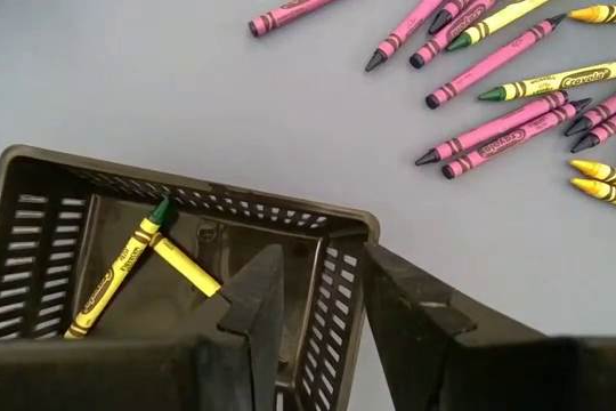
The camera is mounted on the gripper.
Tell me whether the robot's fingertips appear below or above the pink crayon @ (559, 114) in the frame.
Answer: below
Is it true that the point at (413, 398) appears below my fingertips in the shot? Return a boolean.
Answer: true
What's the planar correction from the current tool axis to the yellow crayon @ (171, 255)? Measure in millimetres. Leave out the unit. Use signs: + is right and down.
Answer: -69, 37
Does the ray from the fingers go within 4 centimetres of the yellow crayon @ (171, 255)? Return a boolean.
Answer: false
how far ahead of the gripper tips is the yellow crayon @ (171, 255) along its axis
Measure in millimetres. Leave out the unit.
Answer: 75
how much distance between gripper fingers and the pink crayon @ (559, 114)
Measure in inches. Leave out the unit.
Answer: 7.1
